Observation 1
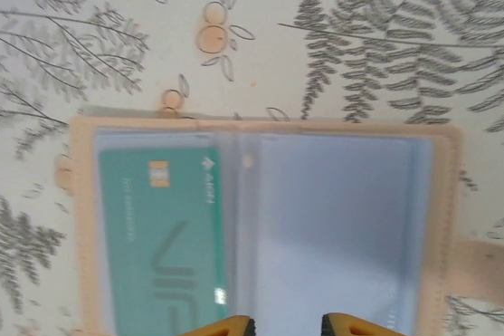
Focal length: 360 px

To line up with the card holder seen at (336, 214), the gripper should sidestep right.
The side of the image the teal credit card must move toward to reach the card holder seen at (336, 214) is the right.
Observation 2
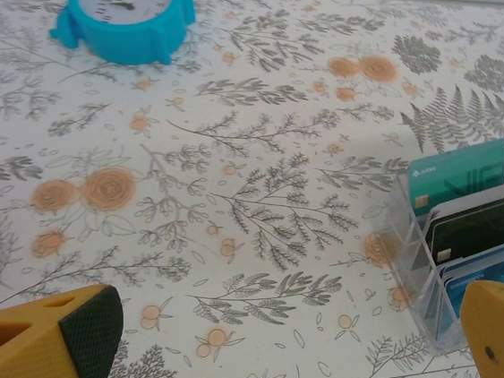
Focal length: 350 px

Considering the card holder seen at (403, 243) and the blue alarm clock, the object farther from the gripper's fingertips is the blue alarm clock.
